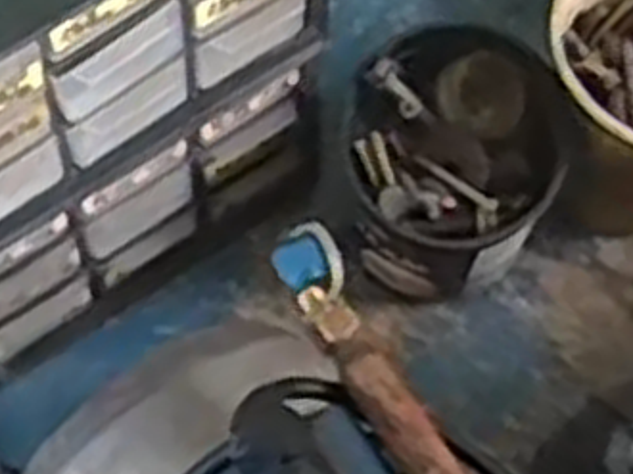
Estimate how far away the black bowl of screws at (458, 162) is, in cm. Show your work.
Edge pixels: (451, 24), (451, 299)
Physical size ≈ 12.2 cm
Apparent size = 299 - 24 = 275 px
Focal length ≈ 1440 px
Distance from the camera = focal length · physical size / apparent size = 1440 · 12.2 / 275 = 63.9 cm
